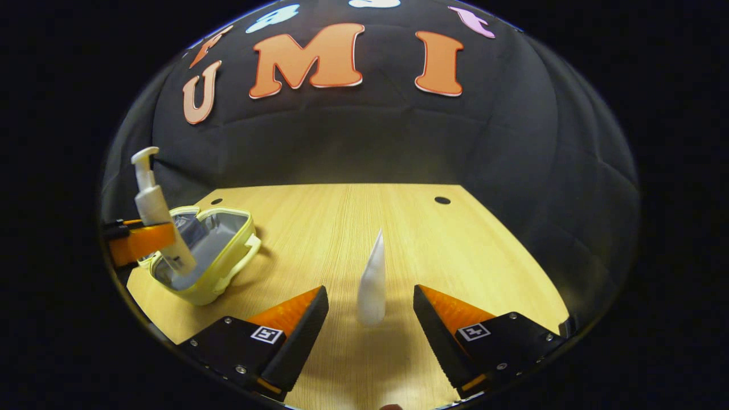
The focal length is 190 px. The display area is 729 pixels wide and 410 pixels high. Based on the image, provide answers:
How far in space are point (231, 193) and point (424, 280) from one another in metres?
0.754

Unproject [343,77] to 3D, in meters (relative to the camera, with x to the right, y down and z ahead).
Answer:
(-0.063, -0.426, 0.381)

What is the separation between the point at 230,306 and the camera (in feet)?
0.675

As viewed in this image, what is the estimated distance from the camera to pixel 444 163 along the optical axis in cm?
59.2

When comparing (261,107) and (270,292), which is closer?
(270,292)

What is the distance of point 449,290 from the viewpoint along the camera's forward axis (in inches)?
9.97

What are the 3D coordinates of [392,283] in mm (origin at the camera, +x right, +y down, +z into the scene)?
(45, 137, 279)

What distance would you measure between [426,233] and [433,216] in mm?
85

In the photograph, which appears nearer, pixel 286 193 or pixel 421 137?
pixel 421 137

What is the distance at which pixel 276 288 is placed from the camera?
10.25 inches

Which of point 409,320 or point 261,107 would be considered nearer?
point 409,320

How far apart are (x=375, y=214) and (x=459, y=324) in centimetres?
40.3

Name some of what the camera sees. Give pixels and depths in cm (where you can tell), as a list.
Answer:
- wooden table (484, 255): 31.4 cm
- suitcase (228, 267): 24.1 cm
- white tube (373, 282)

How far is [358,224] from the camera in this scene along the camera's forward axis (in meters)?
0.434

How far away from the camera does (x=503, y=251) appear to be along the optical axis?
31.6 centimetres

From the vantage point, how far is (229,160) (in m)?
0.543

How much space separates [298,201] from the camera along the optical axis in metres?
0.544

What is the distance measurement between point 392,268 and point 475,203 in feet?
1.331
